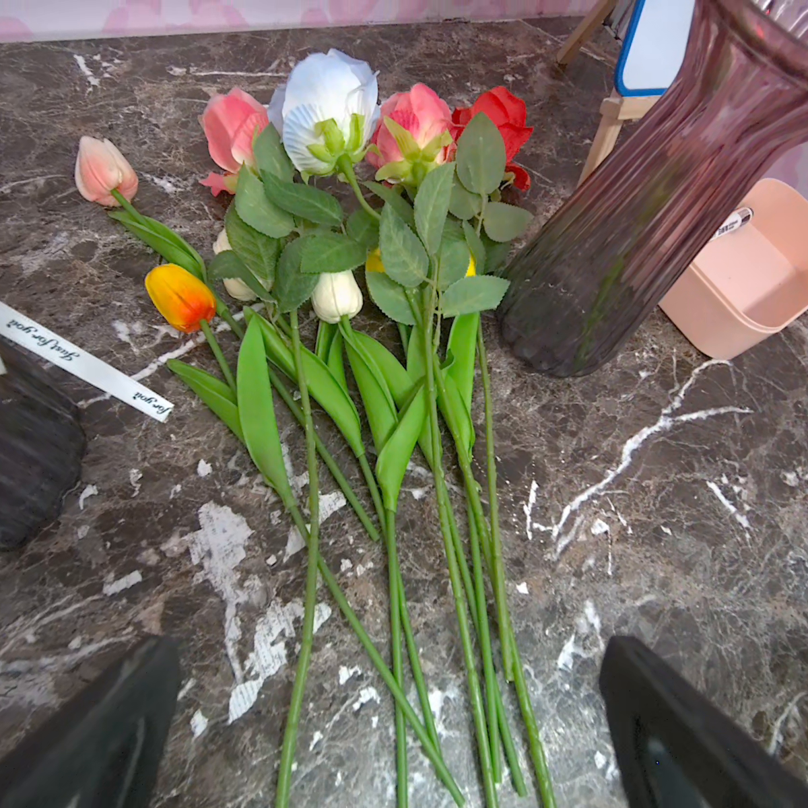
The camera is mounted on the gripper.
The peach tulip at (104, 172) - right of the hand or not? Answer: No
Need to align with the orange tulip at (181, 295): what's my horizontal and vertical correction? Answer: Left by 12.9 cm, up by 1.6 cm
displacement to the slim leaf at (477, 293), fingertip origin, gripper axes Answer: Right by 6.4 cm, up by 0.7 cm, forward by 26.2 cm
Need the left-right offset of the red rose at (499, 105) wrt the fingertips. Answer: Right by 9.2 cm
What is the forward (approach-axis) distance from the jaw tips to the orange tulip at (181, 295)? Answer: Approx. 21.9 cm
